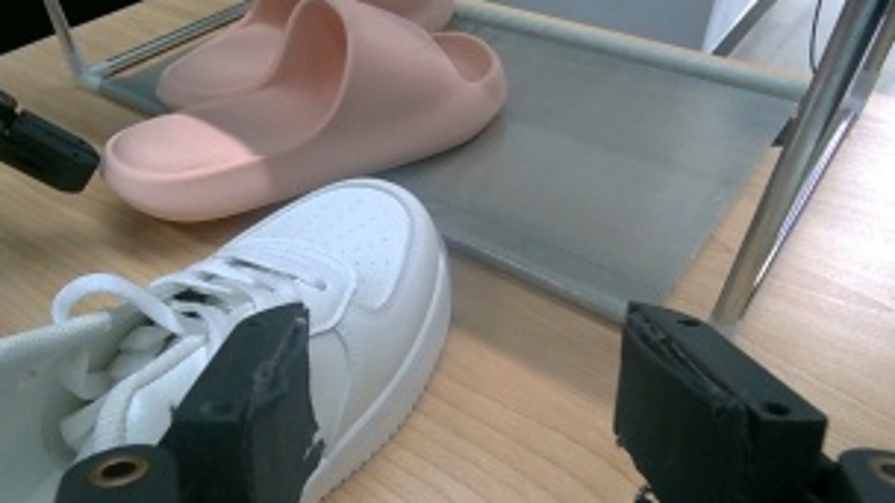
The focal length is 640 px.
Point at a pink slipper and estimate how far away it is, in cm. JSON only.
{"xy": [378, 92], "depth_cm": 35.3}
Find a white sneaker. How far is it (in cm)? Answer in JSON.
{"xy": [66, 392], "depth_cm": 18.3}
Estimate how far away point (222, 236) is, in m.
0.35
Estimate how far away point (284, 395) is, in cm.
8.5
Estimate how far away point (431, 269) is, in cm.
26.2
